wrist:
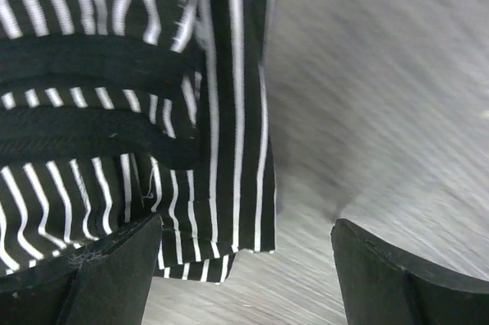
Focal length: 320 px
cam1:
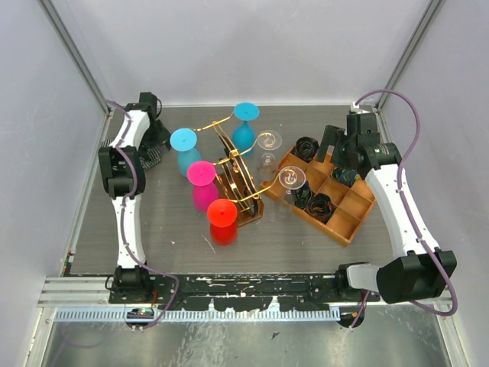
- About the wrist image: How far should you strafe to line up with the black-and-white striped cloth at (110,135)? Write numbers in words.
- left: two inches
